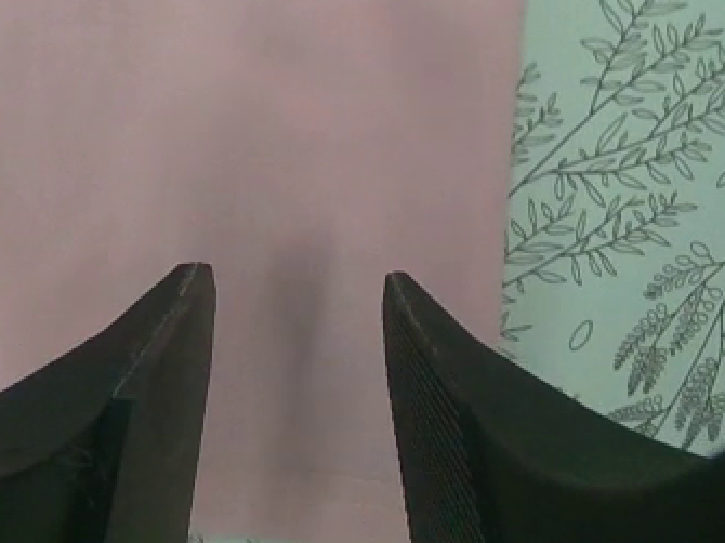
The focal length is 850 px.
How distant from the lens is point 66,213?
0.176 metres

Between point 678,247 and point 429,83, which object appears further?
point 678,247

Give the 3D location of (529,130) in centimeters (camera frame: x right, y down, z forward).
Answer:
(3.5, -3.0, 18.0)

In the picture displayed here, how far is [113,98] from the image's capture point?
16.8cm

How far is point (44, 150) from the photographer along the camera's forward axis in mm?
170

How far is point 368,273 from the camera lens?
0.619 ft

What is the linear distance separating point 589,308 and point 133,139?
0.108 metres

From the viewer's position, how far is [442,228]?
0.186 m

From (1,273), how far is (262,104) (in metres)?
0.068

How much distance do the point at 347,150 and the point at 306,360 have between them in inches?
1.96

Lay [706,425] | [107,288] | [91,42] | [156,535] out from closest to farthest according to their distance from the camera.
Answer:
[156,535] < [91,42] < [107,288] < [706,425]

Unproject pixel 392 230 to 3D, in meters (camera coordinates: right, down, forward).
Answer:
(0.006, -0.009, 0.185)

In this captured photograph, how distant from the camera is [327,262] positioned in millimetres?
187

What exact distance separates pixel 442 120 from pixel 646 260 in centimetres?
5.7

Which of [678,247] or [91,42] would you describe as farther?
[678,247]

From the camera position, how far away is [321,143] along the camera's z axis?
0.578 ft

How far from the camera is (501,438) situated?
7.8 cm

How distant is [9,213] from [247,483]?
0.277 feet

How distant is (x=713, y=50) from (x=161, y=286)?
12.4cm

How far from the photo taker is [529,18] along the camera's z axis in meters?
0.171

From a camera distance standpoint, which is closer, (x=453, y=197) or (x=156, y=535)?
(x=156, y=535)

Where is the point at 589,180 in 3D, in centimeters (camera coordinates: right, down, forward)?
(4.9, -2.0, 18.6)

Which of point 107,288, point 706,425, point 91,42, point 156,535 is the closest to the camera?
point 156,535
